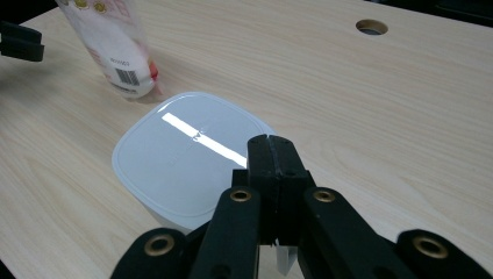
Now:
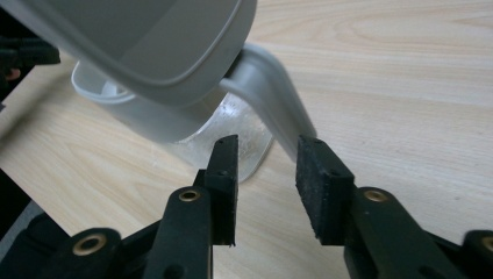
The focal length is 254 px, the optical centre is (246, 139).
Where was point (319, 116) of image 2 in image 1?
hidden
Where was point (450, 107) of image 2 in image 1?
hidden
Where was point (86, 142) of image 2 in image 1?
[54, 165]
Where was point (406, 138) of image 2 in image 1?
hidden
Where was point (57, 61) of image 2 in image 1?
[38, 59]
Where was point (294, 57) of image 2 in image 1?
hidden
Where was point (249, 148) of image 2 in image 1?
hidden
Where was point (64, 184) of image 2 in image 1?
[15, 208]
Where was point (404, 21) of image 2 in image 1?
[370, 161]
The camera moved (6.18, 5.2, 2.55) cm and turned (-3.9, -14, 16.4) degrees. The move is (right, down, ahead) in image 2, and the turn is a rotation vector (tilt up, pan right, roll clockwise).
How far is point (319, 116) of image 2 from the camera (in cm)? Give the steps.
In image 1: hidden, so can't triangulate
Depth by eye ≈ 18.3 cm
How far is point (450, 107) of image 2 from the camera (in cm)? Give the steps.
In image 1: hidden, so can't triangulate
Depth by eye ≈ 15.0 cm
